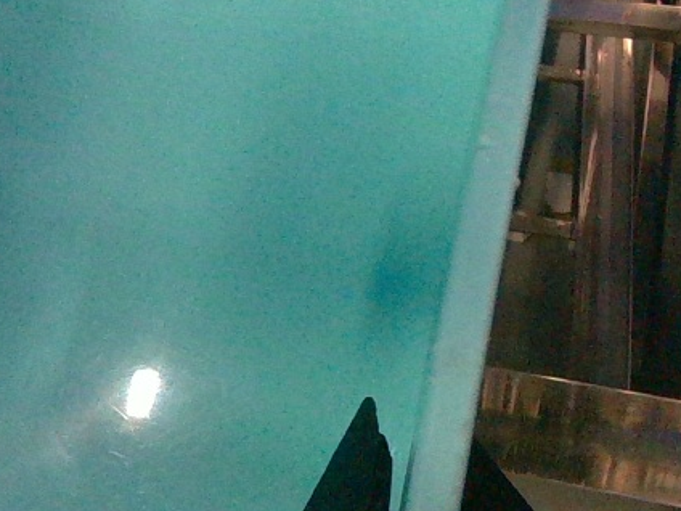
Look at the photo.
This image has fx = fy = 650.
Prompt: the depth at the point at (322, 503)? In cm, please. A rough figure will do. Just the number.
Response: 7

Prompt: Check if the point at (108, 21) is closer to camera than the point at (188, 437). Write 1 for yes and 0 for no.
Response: 0

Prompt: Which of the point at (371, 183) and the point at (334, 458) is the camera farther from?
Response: point at (371, 183)

